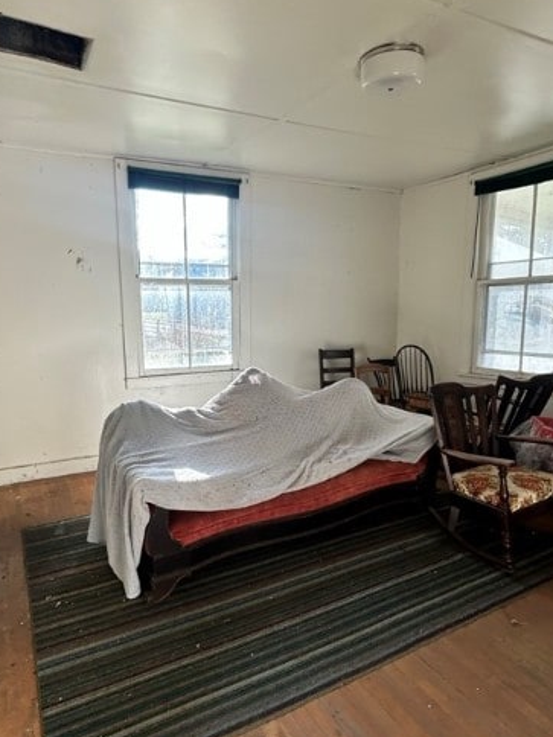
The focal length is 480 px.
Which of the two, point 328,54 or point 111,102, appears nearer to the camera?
point 328,54

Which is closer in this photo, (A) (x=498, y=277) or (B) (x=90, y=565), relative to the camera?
(B) (x=90, y=565)

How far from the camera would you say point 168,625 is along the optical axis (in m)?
1.98

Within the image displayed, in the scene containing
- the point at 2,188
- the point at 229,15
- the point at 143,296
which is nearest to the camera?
the point at 229,15

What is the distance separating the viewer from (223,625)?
199 cm

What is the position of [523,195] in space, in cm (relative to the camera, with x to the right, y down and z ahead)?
(197, -137, 405)

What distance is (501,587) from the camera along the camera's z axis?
7.54ft

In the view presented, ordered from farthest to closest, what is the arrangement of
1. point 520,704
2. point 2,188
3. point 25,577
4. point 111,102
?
1. point 2,188
2. point 111,102
3. point 25,577
4. point 520,704

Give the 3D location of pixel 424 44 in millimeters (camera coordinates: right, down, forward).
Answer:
(639, -1408, 2223)

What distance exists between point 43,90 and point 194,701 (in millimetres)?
2926

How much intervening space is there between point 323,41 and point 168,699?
2674mm

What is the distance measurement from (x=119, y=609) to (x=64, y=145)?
3127mm

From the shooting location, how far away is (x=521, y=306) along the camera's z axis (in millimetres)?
4081

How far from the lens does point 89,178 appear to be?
3.69 m

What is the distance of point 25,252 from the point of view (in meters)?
3.51

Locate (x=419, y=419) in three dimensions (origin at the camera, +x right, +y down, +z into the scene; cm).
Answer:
(86, 32, 296)

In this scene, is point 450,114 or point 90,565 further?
point 450,114

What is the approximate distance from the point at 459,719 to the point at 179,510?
130cm

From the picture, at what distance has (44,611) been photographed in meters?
2.07

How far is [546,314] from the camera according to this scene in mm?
3901

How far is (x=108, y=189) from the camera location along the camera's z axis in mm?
3766

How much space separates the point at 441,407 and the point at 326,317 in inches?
84.8

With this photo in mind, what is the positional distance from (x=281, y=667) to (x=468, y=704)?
0.65 meters
